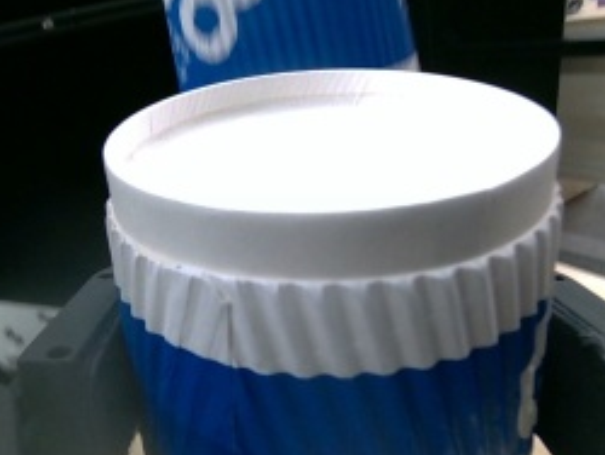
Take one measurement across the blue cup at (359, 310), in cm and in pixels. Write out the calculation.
Real size ≈ 5.4 cm
Opposite edges: (122, 310), (548, 310)
Size in the image = 548 - 122 = 426 px
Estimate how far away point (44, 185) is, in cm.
121.0
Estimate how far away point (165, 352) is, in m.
0.06
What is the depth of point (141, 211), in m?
0.06
